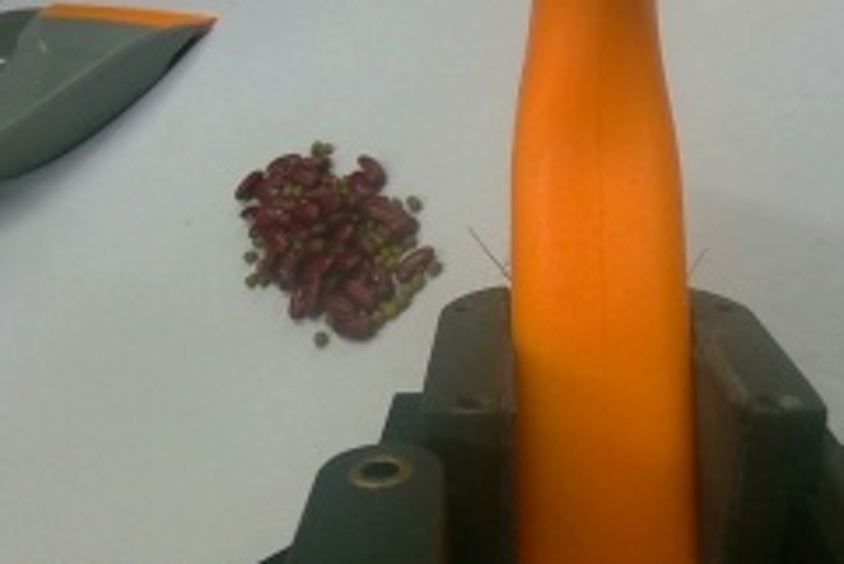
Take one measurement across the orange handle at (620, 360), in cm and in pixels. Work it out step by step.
Actual size ≈ 2.0 cm
Edges: (516, 361), (688, 360)
Size in the image = √((688 - 516)² + (361 - 360)²) = 172 px
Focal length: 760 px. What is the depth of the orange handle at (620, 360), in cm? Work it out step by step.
Depth = focal length · actual size / size in the image = 760 · 2.0 / 172 = 8.8 cm
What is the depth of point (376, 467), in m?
0.077
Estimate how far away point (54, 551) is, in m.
0.244
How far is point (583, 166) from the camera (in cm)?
8.1
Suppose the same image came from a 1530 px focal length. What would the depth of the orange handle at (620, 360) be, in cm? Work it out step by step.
Depth = focal length · actual size / size in the image = 1530 · 2.0 / 172 = 17.8 cm
